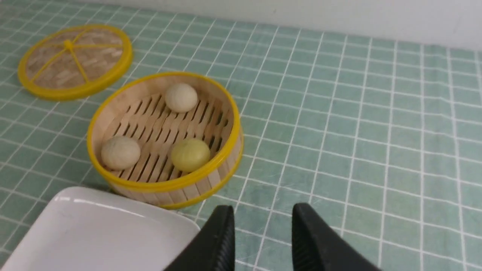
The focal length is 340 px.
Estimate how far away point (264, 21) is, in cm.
75.6
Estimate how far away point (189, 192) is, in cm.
46.8
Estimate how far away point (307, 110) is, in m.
0.59
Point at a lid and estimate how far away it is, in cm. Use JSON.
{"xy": [79, 59], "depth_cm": 67.7}
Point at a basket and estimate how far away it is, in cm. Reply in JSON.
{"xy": [134, 116], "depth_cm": 57.4}
